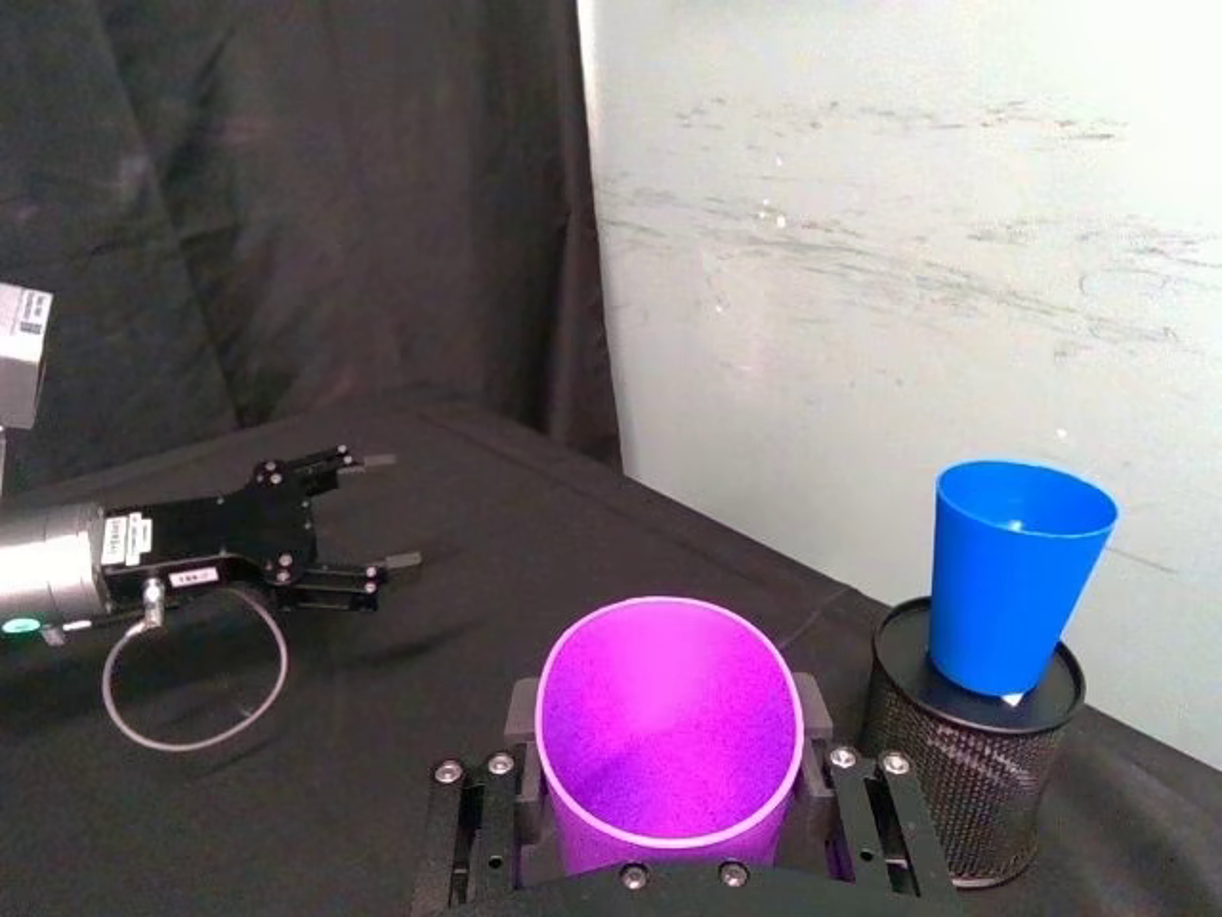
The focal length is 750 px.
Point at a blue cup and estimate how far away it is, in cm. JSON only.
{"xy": [1033, 553], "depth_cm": 26.5}
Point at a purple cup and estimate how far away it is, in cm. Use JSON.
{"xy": [669, 711], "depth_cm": 17.2}
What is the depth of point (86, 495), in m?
0.69
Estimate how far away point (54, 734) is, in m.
0.42
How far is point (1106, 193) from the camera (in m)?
0.56
